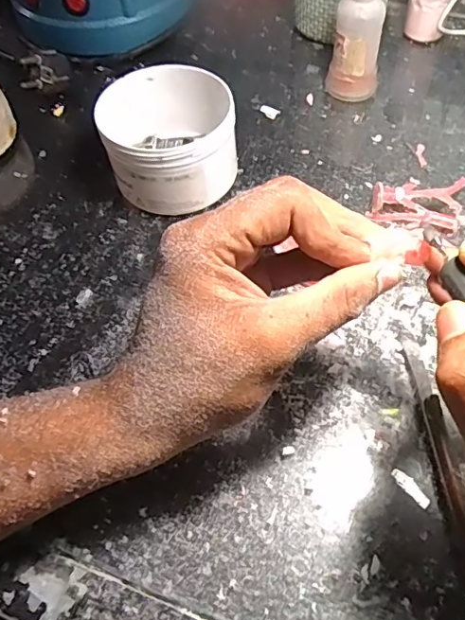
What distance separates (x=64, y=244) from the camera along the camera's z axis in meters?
0.38

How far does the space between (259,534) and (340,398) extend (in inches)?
3.37

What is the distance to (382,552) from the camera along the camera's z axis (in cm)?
25.1

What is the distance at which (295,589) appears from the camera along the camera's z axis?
24.5 centimetres

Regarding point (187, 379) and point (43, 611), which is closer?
point (187, 379)

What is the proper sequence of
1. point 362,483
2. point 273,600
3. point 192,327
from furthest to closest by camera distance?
point 362,483 > point 273,600 > point 192,327

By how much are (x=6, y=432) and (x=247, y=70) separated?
0.39 m

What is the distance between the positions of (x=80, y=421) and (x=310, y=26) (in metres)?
0.42

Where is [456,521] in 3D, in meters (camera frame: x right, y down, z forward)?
(0.111, 0.104, 0.253)

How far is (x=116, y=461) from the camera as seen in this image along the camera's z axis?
0.22 meters

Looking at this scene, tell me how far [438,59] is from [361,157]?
159mm

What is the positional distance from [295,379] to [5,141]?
30.0cm

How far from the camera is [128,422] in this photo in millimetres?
219

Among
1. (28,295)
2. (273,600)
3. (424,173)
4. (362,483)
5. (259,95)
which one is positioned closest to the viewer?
(273,600)

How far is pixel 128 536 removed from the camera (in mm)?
266

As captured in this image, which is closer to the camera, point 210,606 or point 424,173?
point 210,606

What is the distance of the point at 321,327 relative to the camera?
206mm

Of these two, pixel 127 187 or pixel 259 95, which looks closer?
pixel 127 187

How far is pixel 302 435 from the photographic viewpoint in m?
0.29

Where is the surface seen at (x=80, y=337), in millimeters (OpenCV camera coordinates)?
(-93, 17, 332)

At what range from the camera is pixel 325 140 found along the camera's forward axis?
41.9 cm

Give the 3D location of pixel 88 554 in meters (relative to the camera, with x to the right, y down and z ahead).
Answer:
(-0.070, 0.120, 0.263)

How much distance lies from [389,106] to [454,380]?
342 millimetres
